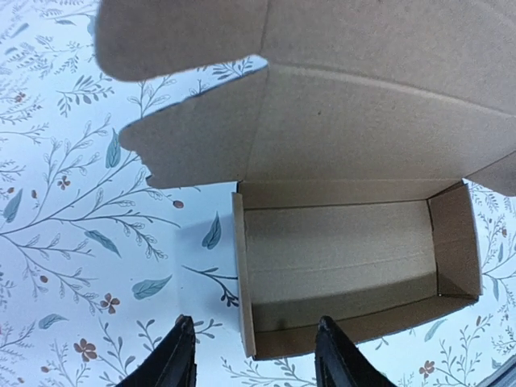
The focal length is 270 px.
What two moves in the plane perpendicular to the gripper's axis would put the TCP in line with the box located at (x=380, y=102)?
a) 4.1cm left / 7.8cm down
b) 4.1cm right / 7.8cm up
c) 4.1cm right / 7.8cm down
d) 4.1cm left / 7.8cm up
b
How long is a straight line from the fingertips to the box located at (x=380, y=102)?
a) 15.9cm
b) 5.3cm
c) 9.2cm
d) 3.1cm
c
